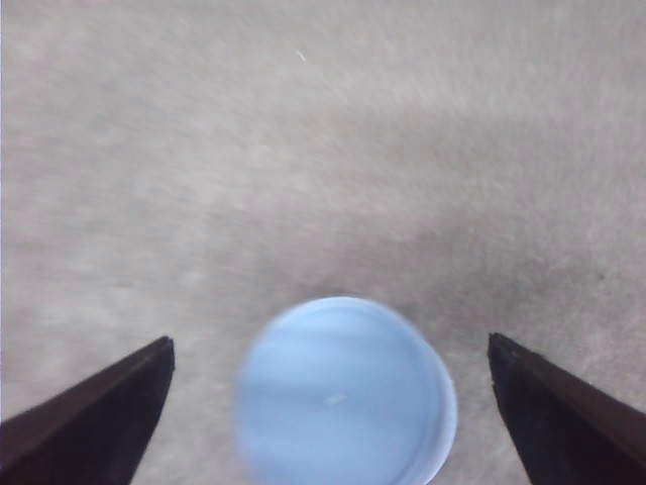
Find out if the inverted cup at column 345, row 390 is farther than 6 centimetres from the camera
Yes or no?
Yes.
How far back from the lens is the spot at column 478, row 424, in cm?
21.2 centimetres.
What is the depth value of the spot at column 56, row 189, in cm?
The camera is 29.2 centimetres from the spot at column 56, row 189.
What depth would a depth sensor at the camera report for the spot at column 42, row 86, in cm?
Its depth is about 32.4 centimetres.
Does the spot at column 153, row 66 or the spot at column 35, row 271 sit farther from the camera?
The spot at column 153, row 66 lies farther out.
What's the as-the-crow-flies distance from the inverted cup at column 345, row 390 to the spot at column 604, row 67, in cm?
Around 25.6 centimetres, point to point.
